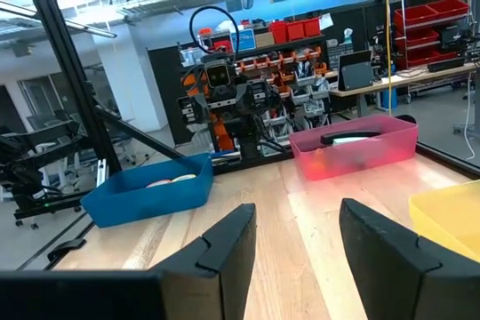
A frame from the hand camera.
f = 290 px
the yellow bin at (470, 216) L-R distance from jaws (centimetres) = 24 to the right
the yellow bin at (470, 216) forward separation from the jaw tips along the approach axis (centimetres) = 21
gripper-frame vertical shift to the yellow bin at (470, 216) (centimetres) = 13 down
